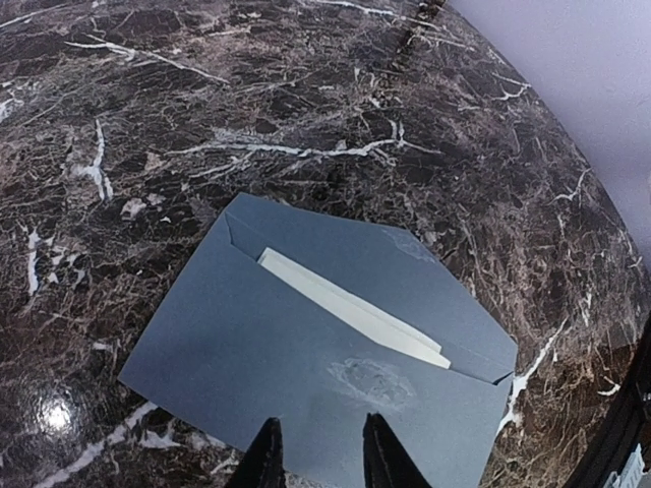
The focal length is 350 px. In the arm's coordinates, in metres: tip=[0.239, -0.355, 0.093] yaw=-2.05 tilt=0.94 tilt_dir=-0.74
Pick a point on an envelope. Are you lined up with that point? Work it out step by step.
Envelope: at (240, 348)
Spot straight below the gripper: (273, 422)
Offset right in the picture: about -0.018 m
Offset up in the picture: about 0.038 m
Picture right, in the arm's axes = (cos(yaw), sin(yaw)) = (cos(-2.05), sin(-2.05)) = (-0.461, -0.887)
Picture up, in the arm's axes = (-sin(yaw), cos(yaw)) = (0.887, -0.461)
Move = offset right * picture right + offset up * picture up = -0.018 * (-0.461, -0.887) + 0.038 * (0.887, -0.461) = (0.042, -0.002) m
New position = tip + move = (0.239, -0.355) + (0.042, -0.002) = (0.281, -0.357) m
Distance to move = sqrt(0.042^2 + (-0.002)^2) = 0.042 m
Lined up (within 0.02 m)? 0.042 >= 0.02, so no
